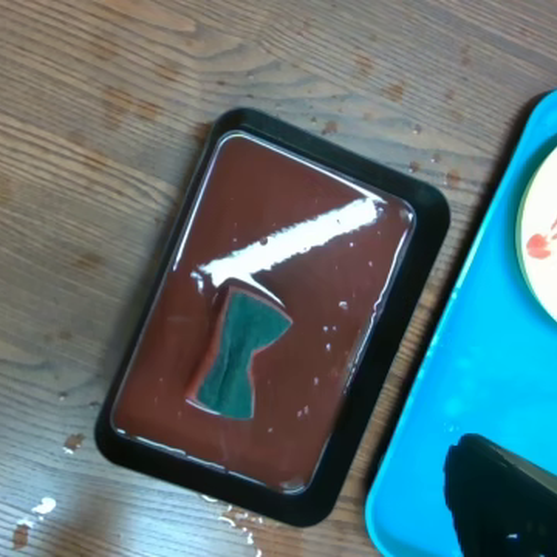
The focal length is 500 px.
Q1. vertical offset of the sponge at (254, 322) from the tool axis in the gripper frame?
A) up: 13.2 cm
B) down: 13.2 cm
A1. B) down: 13.2 cm

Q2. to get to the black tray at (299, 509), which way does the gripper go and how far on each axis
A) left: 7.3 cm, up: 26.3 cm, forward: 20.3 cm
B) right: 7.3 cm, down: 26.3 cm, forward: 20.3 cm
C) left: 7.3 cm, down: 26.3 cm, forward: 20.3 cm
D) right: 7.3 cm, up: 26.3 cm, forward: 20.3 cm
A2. B) right: 7.3 cm, down: 26.3 cm, forward: 20.3 cm

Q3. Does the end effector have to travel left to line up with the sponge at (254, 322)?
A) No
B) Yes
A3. A) No

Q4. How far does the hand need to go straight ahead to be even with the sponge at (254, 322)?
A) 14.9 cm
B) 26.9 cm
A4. B) 26.9 cm

